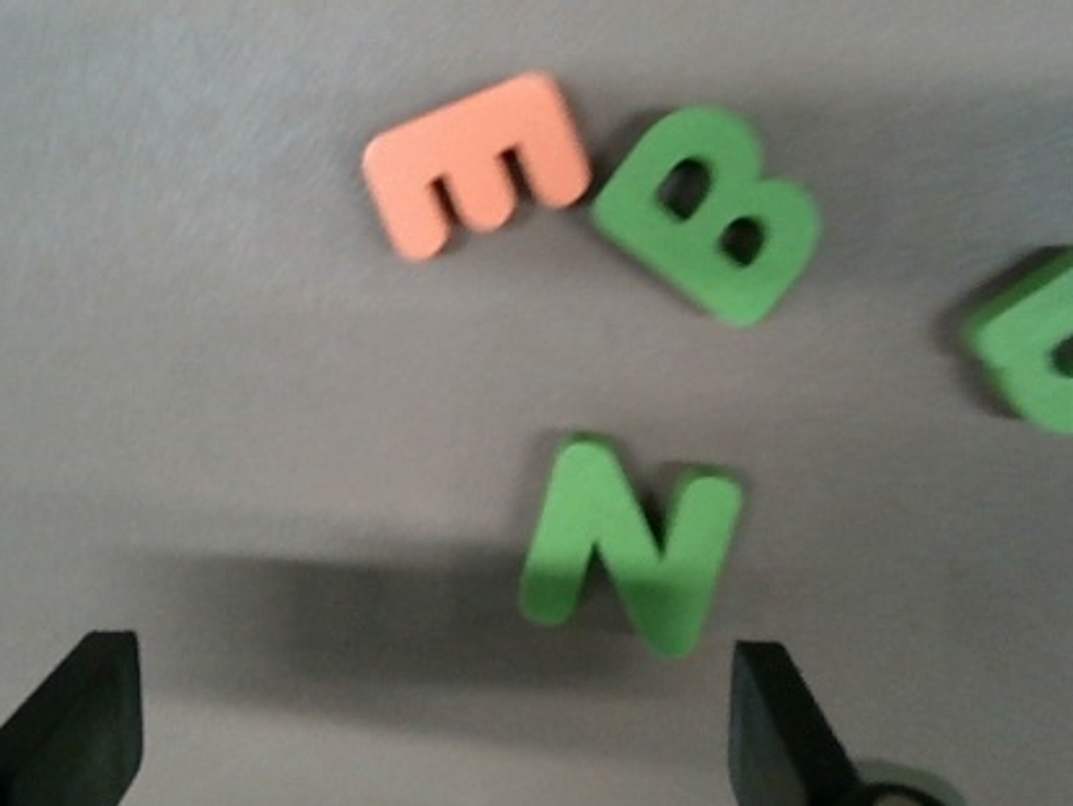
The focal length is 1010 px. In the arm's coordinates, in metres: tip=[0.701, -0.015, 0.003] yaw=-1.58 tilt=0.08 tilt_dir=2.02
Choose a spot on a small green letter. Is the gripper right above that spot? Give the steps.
Small green letter: at (592, 511)
Going straight down, the gripper lands at: (445, 661)
Offset right in the picture: about 0.026 m
Offset up in the picture: about 0.029 m
Picture right, in the arm's axes = (cos(yaw), sin(yaw)) = (cos(-1.58), sin(-1.58)) = (-0.009, -1.000)
Picture up, in the arm's axes = (-sin(yaw), cos(yaw)) = (1.000, -0.009)
Move = offset right * picture right + offset up * picture up = 0.026 * (-0.009, -1.000) + 0.029 * (1.000, -0.009) = (0.029, -0.026) m
New position = tip + move = (0.701, -0.015) + (0.029, -0.026) = (0.730, -0.041) m
Distance to move = sqrt(0.029^2 + (-0.026)^2) = 0.039 m
Lined up (within 0.02 m)? 0.039 >= 0.02, so no
